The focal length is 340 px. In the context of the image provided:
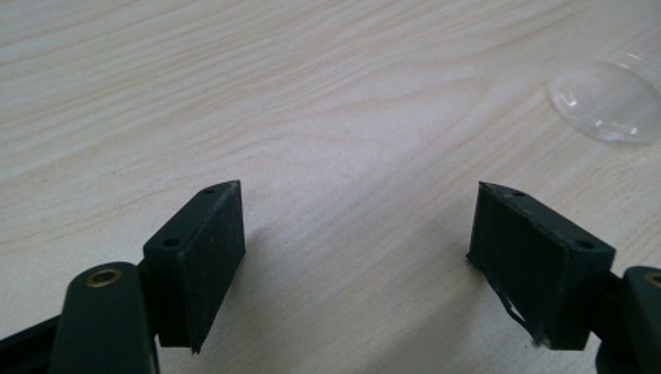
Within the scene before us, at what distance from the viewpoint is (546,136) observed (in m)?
0.13

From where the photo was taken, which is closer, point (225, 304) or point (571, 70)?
point (225, 304)

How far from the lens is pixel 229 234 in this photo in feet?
0.27

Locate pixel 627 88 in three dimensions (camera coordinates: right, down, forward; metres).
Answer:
(0.123, -0.041, 0.139)

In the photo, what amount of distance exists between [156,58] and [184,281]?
0.12 m

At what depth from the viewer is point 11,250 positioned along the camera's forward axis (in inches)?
4.13

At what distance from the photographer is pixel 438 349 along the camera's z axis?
92 millimetres

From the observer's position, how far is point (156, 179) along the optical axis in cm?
11.7

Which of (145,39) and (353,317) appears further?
(145,39)

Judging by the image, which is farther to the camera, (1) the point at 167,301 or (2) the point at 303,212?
(2) the point at 303,212

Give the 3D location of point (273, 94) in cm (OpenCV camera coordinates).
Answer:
(-2.3, -3.7, 13.6)

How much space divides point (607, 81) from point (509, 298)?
0.392 ft

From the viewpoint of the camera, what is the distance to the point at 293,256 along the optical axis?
10.5 cm

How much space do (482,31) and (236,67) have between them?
113mm

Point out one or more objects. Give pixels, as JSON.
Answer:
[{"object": "clear cup", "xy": [616, 100]}]

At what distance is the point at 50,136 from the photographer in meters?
0.13

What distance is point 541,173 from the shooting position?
0.12m

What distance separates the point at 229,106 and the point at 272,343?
8.8 cm
